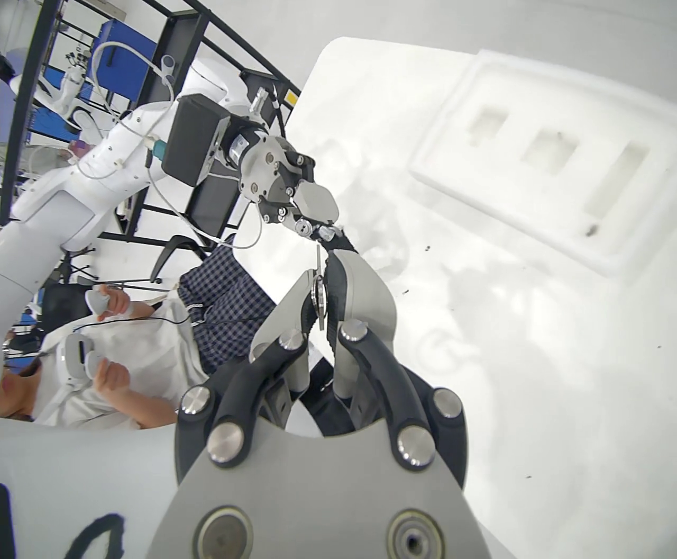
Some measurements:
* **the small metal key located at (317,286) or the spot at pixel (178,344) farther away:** The spot at pixel (178,344).
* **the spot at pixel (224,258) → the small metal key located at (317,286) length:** 0.79 metres.
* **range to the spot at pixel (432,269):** 0.42 metres.
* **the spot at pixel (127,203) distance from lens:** 0.92 metres.
